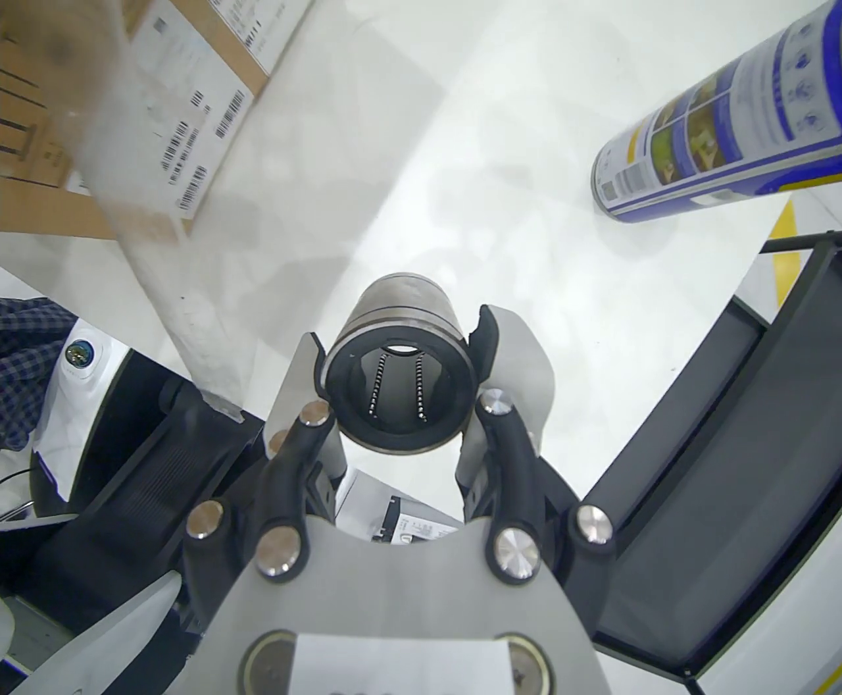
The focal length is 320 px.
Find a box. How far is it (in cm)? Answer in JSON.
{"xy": [214, 54], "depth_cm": 16.1}
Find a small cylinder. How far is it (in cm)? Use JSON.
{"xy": [398, 380], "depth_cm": 12.1}
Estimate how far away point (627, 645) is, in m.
0.53
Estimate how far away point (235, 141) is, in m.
0.22
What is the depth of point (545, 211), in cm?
22.6
